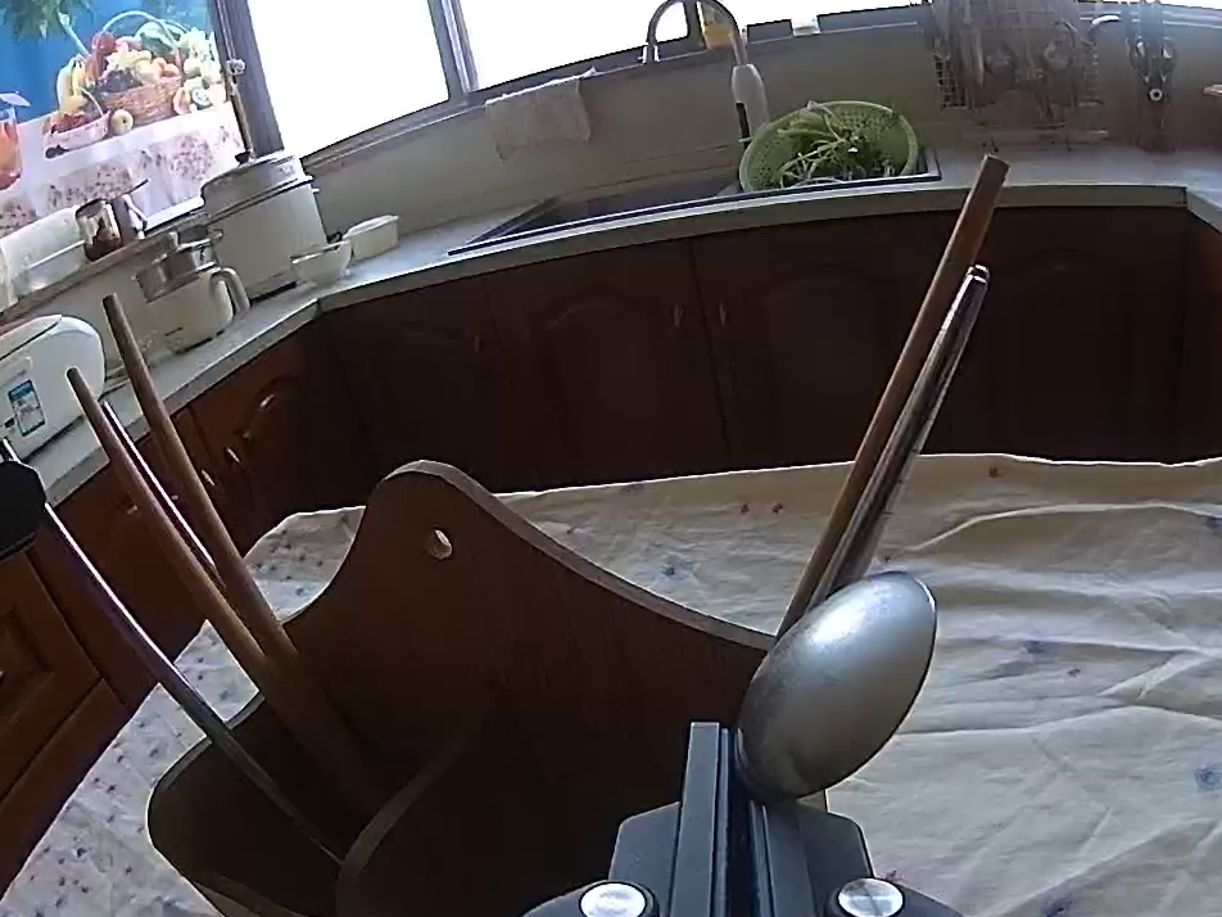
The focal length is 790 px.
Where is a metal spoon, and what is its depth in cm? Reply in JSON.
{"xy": [840, 682], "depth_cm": 10.0}
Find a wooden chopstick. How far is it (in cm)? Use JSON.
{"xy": [847, 502], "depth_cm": 12.4}
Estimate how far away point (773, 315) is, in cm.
112.7
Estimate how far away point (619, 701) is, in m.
0.158
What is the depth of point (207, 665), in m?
0.431
